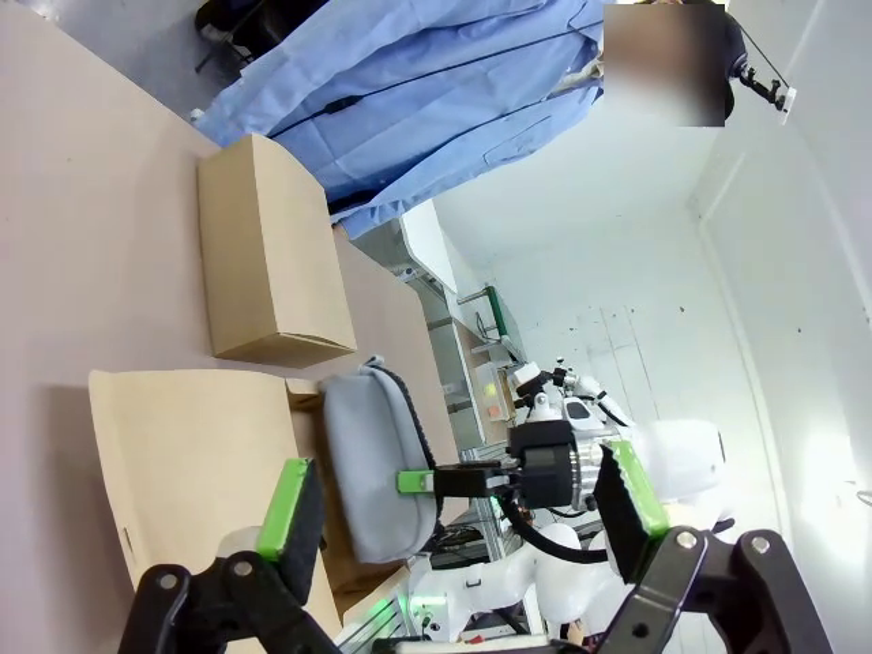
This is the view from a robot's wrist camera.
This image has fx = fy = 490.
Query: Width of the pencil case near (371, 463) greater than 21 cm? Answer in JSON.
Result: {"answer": false}
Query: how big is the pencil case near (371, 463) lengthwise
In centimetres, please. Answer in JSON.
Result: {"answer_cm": 20.3}
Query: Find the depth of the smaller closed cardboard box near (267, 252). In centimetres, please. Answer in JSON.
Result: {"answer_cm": 47.3}
